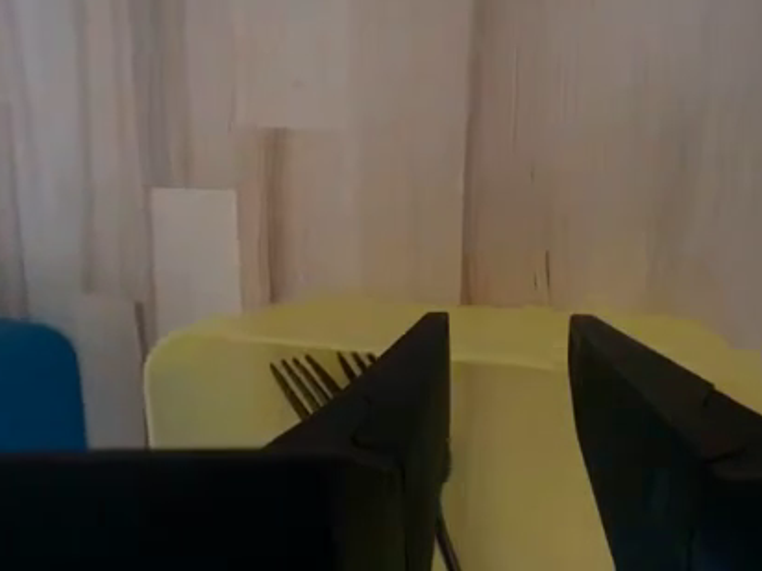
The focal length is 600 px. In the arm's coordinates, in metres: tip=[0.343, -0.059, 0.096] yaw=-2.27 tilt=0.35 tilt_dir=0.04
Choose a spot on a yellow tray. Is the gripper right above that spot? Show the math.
Yellow tray: pixel (520, 505)
Going straight down, the gripper lands at: (570, 272)
Offset right in the image ~ -0.018 m
Offset up in the image ~ -0.094 m
Image right, in the arm's axes = (cos(yaw), sin(yaw)) = (cos(-2.27), sin(-2.27)) = (-0.644, -0.765)
Image up, in the arm's axes = (-sin(yaw), cos(yaw)) = (0.765, -0.644)
Move = offset right * image right + offset up * image up = -0.018 * (-0.644, -0.765) + (-0.094) * (0.765, -0.644) = (-0.060, 0.074) m
Goal = tip + move = (0.343, -0.059) + (-0.060, 0.074) = (0.283, 0.015) m
Distance to move = sqrt((-0.060)**2 + 0.074**2) = 0.095 m
Lined up (within 0.02 m)? 0.095 >= 0.02, so no
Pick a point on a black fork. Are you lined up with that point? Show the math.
Black fork: pixel (309, 387)
Going straight down, the gripper lands at: (570, 272)
Offset right in the image ~ -0.098 m
Offset up in the image ~ -0.046 m
Image right, in the arm's axes = (cos(yaw), sin(yaw)) = (cos(-2.27), sin(-2.27)) = (-0.644, -0.765)
Image up, in the arm's axes = (-sin(yaw), cos(yaw)) = (0.765, -0.644)
Move = offset right * image right + offset up * image up = -0.098 * (-0.644, -0.765) + (-0.046) * (0.765, -0.644) = (0.028, 0.105) m
Goal = tip + move = (0.343, -0.059) + (0.028, 0.105) = (0.371, 0.046) m
Distance to move = sqrt(0.028**2 + 0.105**2) = 0.109 m
Lined up (within 0.02 m)? 0.109 >= 0.02, so no
